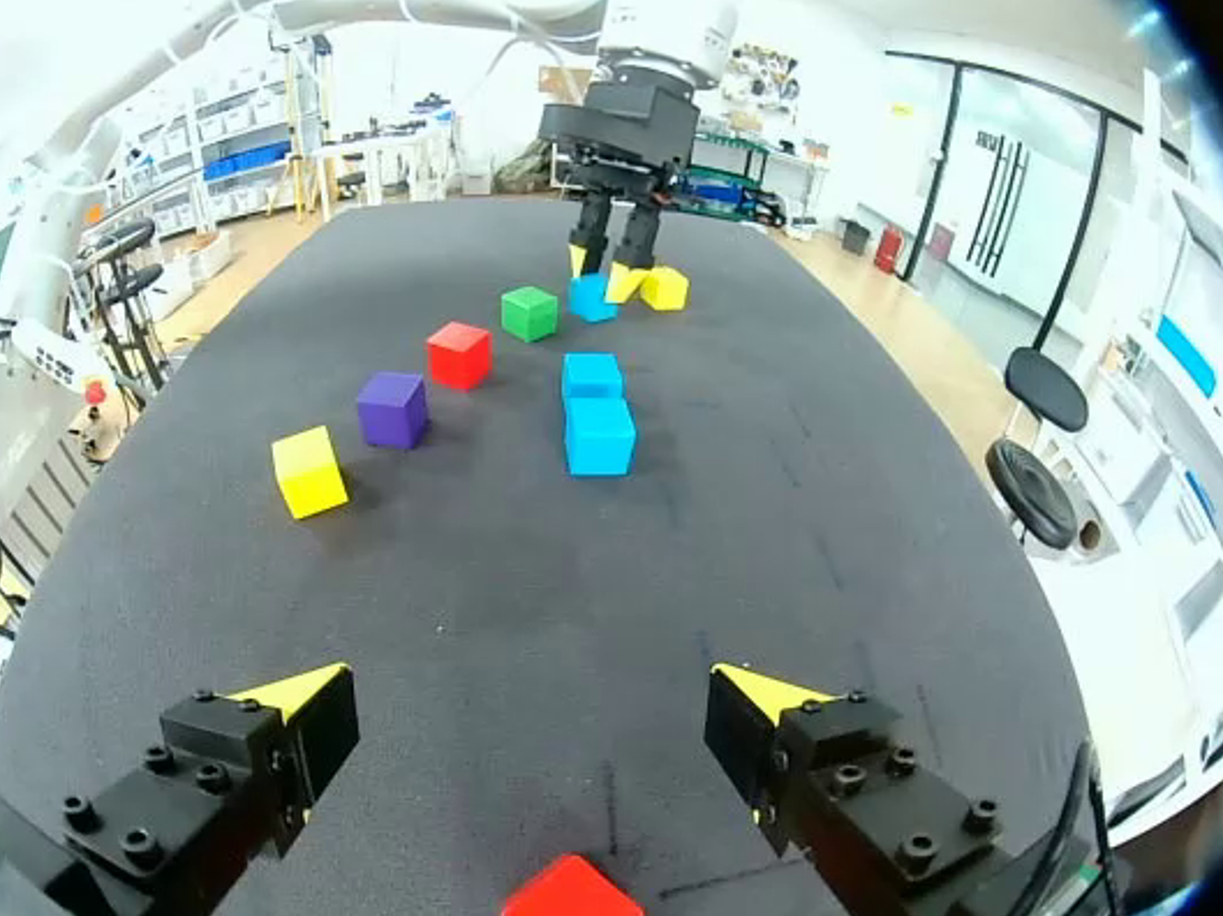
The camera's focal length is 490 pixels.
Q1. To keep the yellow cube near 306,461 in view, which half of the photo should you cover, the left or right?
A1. right

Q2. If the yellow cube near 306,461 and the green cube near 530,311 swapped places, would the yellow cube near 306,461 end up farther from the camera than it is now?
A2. yes

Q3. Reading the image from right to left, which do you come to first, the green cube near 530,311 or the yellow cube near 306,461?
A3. the green cube

